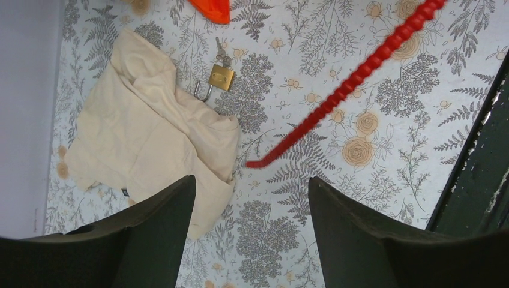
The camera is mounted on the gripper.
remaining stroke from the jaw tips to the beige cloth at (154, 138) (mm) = 182
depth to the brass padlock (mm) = 392
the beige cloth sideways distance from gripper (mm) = 153 left
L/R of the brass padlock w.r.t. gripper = left
